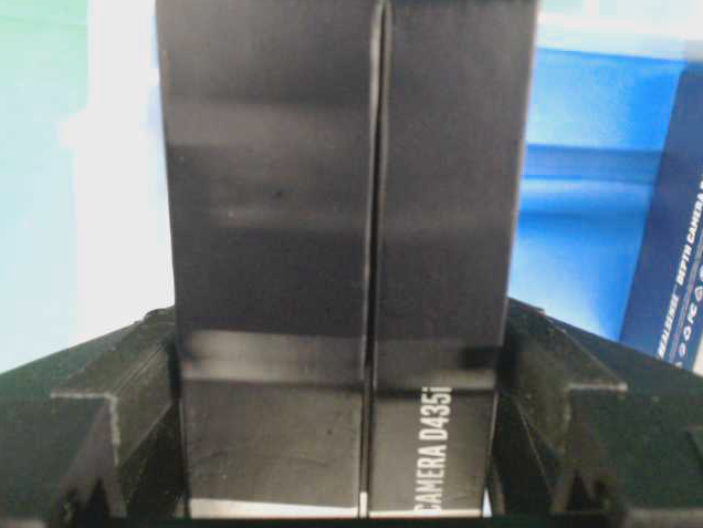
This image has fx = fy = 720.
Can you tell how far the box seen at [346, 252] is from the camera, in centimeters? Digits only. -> 10.8
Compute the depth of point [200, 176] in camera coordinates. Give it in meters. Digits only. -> 0.104
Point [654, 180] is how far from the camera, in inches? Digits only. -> 13.8
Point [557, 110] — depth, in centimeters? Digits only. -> 34.0
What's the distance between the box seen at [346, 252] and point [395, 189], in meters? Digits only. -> 0.012
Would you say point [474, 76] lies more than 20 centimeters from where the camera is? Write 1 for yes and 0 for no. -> 0
